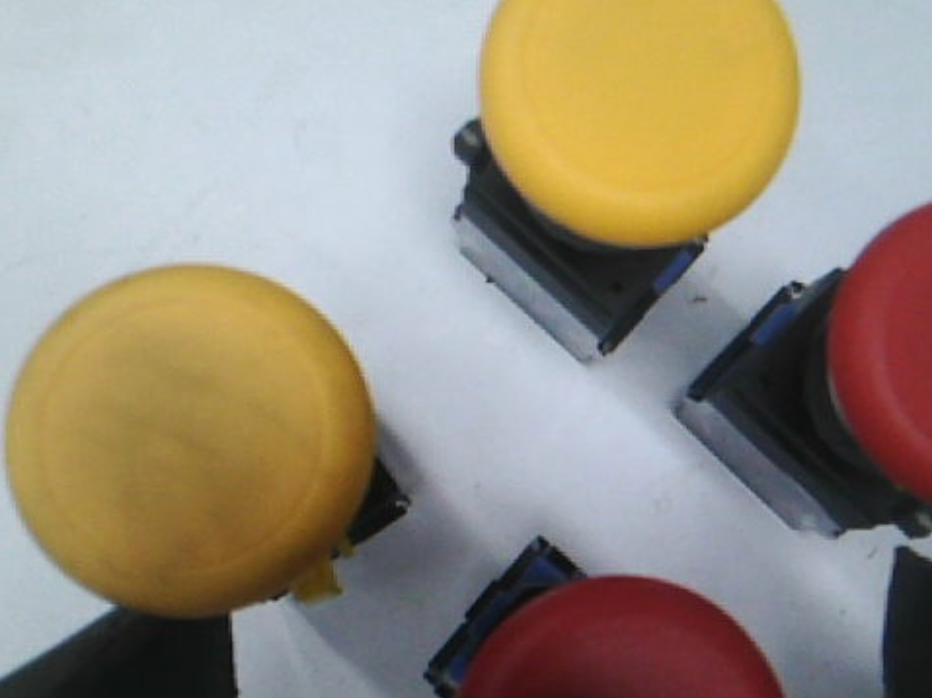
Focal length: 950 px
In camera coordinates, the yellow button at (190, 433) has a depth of 10.1 centimeters.
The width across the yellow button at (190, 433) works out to 3.7 centimeters.
